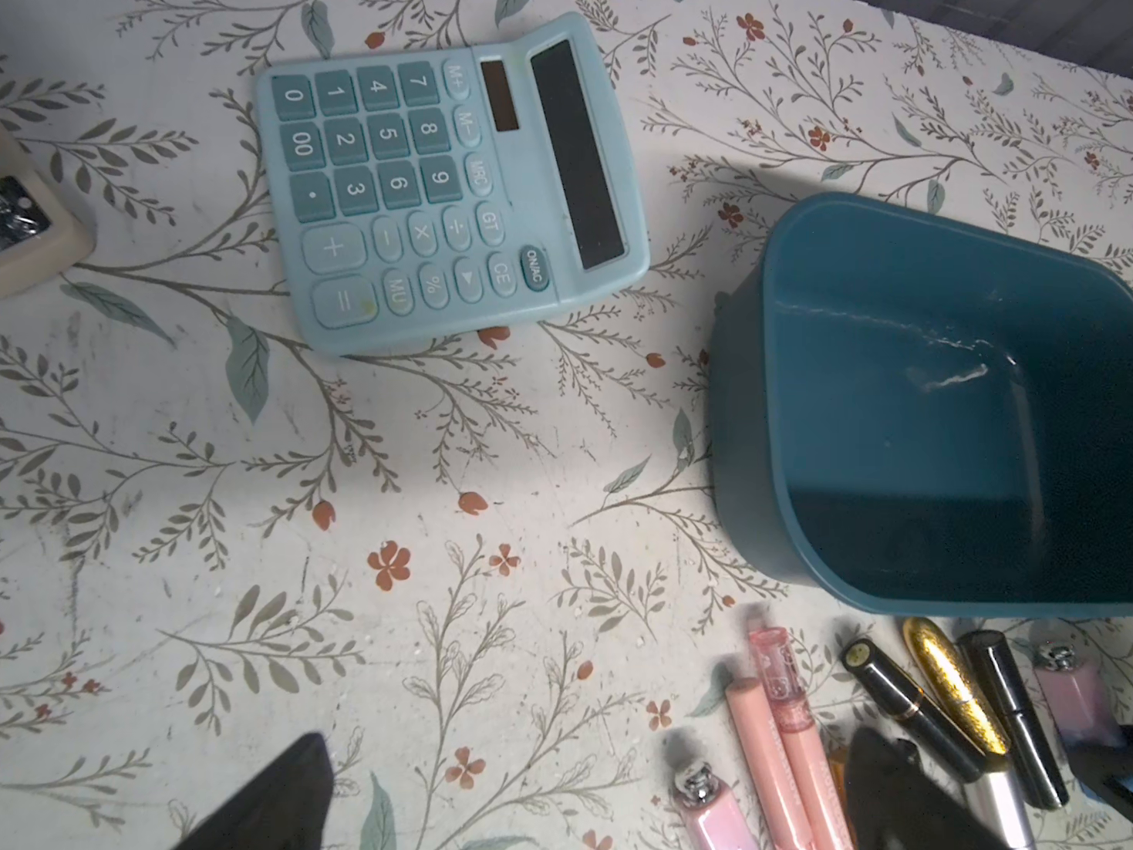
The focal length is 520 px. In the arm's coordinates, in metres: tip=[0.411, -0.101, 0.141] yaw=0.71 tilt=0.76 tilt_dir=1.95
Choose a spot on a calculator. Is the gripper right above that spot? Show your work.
Calculator: pixel (453, 168)
Where the gripper would land: (494, 669)
Error right in the picture ≈ -0.028 m
Error up in the picture ≈ 0.191 m
Picture right, in the arm's axes = (cos(yaw), sin(yaw)) = (cos(0.71), sin(0.71)) = (0.758, 0.652)
Picture up, in the arm's axes = (-sin(yaw), cos(yaw)) = (-0.652, 0.758)
Move = error right × picture right + error up × picture up = -0.028 × (0.758, 0.652) + 0.191 × (-0.652, 0.758) = (-0.146, 0.127) m
New position = tip + move = (0.411, -0.101) + (-0.146, 0.127) = (0.265, 0.026) m
Distance to move = √((-0.146)² + 0.127²) = 0.194 m
Lined up (within 0.02 m)? 0.194 ≥ 0.02, so no
